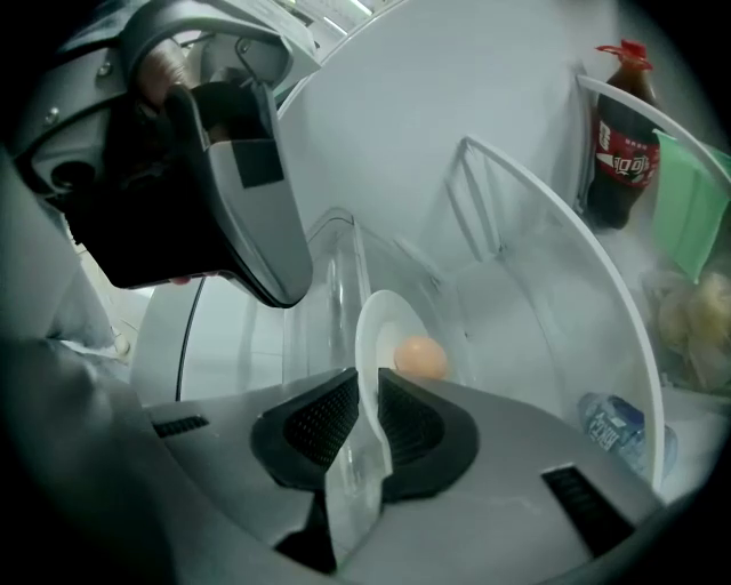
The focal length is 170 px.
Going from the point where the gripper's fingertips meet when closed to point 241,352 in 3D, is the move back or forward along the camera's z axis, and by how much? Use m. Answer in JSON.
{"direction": "forward", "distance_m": 0.067}

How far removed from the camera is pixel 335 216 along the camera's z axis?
200mm

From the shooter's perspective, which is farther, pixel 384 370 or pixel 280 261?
pixel 384 370

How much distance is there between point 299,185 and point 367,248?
4.35 inches

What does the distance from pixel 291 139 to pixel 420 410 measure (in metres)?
0.224

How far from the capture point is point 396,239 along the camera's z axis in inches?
10.53

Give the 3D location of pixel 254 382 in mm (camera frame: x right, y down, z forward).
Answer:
(-132, 111, 168)

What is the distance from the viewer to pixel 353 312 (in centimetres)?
14.8

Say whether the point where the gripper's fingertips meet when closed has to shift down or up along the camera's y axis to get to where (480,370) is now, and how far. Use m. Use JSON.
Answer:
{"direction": "down", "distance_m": 0.111}

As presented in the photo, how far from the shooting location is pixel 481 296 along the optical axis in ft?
1.086

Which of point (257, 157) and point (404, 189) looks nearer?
point (257, 157)

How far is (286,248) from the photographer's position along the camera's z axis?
69 millimetres

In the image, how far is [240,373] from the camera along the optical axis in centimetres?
16.2

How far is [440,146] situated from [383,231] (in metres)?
0.134

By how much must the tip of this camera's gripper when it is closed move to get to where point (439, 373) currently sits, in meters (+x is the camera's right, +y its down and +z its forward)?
(0.069, 0.020, 0.027)

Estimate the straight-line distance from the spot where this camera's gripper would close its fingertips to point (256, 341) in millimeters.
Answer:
160

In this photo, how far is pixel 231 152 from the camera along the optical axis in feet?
0.127

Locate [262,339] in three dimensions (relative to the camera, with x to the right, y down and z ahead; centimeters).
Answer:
(-13.6, 6.7, 20.0)

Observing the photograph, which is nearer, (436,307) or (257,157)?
(257,157)

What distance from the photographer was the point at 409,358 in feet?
0.451

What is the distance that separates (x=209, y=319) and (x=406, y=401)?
0.223 metres

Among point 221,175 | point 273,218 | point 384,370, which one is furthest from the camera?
point 384,370

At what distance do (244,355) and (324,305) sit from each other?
124 millimetres

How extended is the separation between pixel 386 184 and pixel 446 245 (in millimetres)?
164

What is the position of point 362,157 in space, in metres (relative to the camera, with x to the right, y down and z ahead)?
(-0.004, -0.136, 0.155)

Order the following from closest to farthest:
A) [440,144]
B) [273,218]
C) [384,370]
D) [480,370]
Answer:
[273,218], [384,370], [440,144], [480,370]

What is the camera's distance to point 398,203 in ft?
0.695
